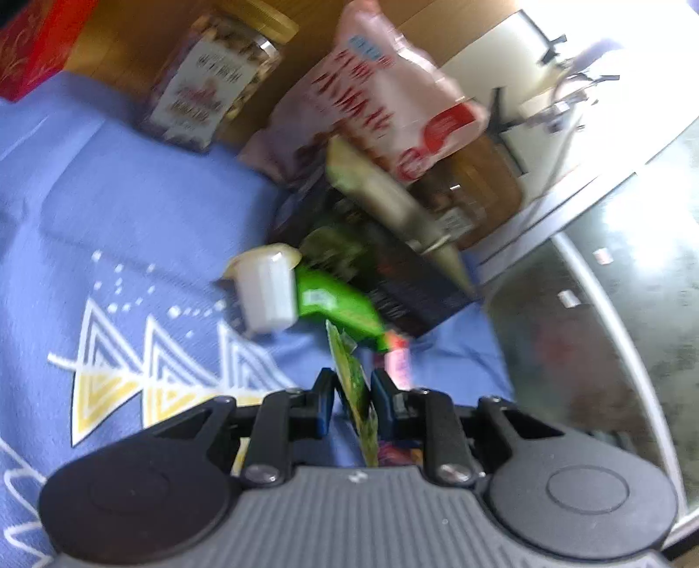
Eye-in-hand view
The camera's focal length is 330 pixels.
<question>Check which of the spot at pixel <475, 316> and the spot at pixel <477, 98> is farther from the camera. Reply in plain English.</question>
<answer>The spot at pixel <475, 316>, by depth.</answer>
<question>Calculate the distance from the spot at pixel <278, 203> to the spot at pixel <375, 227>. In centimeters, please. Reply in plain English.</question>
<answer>It's about 12.4 cm.</answer>
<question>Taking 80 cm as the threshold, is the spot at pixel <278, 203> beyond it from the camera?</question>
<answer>No.</answer>
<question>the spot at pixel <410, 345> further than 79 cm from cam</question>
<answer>No.</answer>
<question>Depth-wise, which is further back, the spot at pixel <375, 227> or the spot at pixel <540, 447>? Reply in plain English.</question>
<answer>The spot at pixel <375, 227> is the more distant one.</answer>
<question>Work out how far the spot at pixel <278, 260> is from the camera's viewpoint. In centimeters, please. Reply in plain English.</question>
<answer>The depth is 19.6 cm.</answer>
